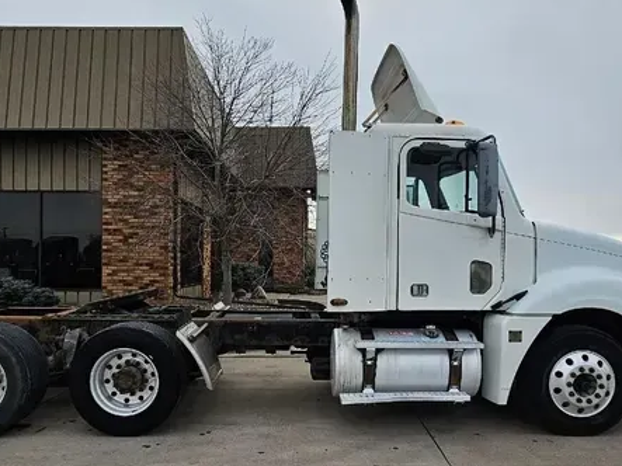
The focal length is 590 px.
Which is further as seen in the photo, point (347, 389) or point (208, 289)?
point (208, 289)

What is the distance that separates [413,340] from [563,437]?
1657 mm

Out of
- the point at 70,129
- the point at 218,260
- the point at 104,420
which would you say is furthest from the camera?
the point at 218,260

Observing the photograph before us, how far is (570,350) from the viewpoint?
5.44 m

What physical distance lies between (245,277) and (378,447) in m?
13.4

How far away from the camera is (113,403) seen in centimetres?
543

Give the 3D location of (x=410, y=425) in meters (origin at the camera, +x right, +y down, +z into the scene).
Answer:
(0.99, 1.92, 5.79)

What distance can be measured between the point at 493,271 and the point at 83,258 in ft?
33.8

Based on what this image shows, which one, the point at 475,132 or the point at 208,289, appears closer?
the point at 475,132

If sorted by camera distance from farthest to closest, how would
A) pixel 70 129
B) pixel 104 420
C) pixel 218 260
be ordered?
pixel 218 260 → pixel 70 129 → pixel 104 420

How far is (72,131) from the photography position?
505 inches

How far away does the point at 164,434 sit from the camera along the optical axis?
5471 mm

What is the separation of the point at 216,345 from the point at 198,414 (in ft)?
2.53

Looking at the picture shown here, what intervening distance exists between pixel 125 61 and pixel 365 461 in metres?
10.5

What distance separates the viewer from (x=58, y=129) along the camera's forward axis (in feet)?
40.6

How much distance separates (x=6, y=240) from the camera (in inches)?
528

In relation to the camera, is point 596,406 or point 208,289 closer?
point 596,406

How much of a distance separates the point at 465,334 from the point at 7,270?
11279mm

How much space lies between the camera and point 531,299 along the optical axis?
5.48 m

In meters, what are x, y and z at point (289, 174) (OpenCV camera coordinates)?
(-0.44, -1.22, 12.66)

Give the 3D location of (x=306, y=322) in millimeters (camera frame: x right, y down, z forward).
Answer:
(-42, 905, 5964)

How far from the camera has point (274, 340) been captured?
6.01 m

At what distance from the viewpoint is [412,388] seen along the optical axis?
5.47 meters
